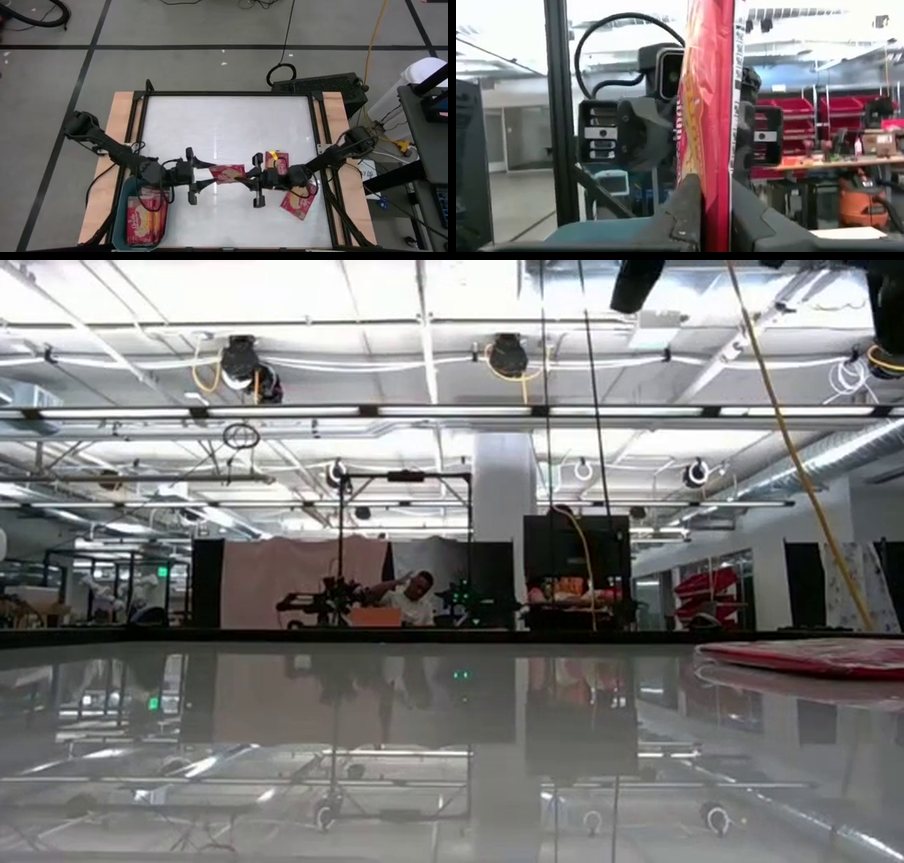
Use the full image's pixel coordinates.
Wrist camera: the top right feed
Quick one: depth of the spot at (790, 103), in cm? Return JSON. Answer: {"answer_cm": 405.5}
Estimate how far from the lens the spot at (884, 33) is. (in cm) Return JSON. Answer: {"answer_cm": 425.3}
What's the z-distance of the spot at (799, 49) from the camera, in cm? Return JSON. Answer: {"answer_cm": 434.4}
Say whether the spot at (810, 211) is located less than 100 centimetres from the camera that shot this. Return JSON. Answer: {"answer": false}
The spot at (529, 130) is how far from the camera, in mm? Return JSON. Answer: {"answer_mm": 4062}
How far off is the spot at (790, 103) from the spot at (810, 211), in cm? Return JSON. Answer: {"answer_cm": 190.0}
